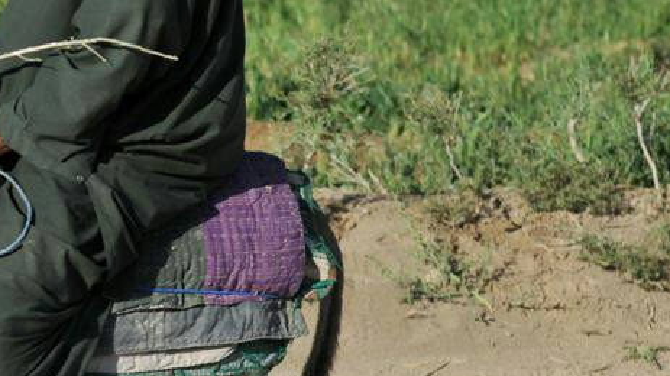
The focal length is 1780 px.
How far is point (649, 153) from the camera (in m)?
7.014
